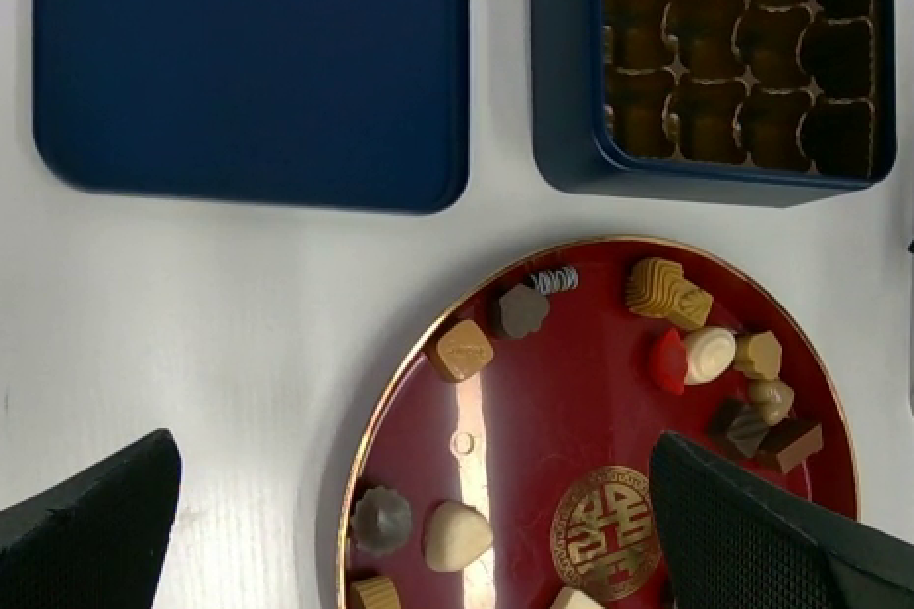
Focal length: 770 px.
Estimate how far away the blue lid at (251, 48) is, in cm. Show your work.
Physical size ≈ 19.1 cm
Opposite edges: (34, 48), (466, 48)
Apparent size = 466 − 34 = 432 px
Distance = focal length × physical size ÷ apparent size = 770 × 19.1 ÷ 432 = 34.0 cm
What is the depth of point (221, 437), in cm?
33.4
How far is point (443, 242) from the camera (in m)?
0.371
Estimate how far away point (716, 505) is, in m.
0.117
